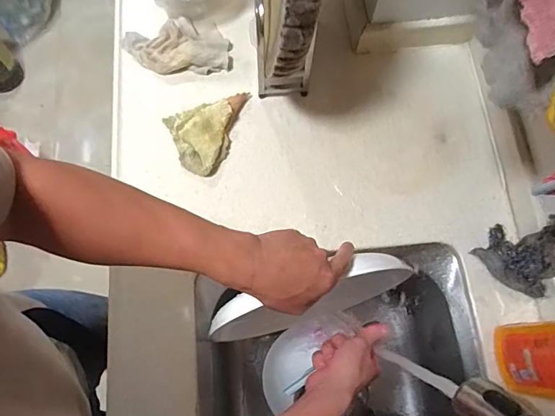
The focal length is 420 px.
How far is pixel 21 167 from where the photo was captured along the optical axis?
33.3cm

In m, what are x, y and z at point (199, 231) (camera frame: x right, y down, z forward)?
(-0.073, 0.022, 0.391)

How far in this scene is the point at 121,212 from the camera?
36.8 centimetres

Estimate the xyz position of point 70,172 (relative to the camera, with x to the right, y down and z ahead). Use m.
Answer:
(-0.184, -0.031, 0.369)

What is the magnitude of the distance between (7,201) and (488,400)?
404mm

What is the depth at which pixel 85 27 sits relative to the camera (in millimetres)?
1802

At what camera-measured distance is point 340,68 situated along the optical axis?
74.0 centimetres

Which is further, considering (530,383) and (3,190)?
(530,383)

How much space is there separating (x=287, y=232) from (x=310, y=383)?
0.193 m

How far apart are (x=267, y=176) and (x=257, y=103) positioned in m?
0.128

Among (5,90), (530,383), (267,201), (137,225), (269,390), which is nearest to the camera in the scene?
(137,225)

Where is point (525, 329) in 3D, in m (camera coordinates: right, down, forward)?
(0.306, 0.151, 0.533)

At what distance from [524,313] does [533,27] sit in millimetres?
425

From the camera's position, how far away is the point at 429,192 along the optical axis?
65.6 centimetres

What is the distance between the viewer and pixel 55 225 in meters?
0.353

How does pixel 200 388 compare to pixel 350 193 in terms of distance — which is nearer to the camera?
pixel 200 388

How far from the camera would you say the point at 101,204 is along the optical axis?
36.4 centimetres

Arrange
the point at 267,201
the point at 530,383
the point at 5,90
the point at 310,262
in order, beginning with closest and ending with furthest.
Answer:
the point at 310,262 → the point at 530,383 → the point at 267,201 → the point at 5,90

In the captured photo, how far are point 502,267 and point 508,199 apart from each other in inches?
4.47

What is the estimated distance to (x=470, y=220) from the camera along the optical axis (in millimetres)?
641

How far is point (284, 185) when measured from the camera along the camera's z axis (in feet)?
2.154

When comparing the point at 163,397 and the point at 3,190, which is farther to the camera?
the point at 163,397

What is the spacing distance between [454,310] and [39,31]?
1.875 meters
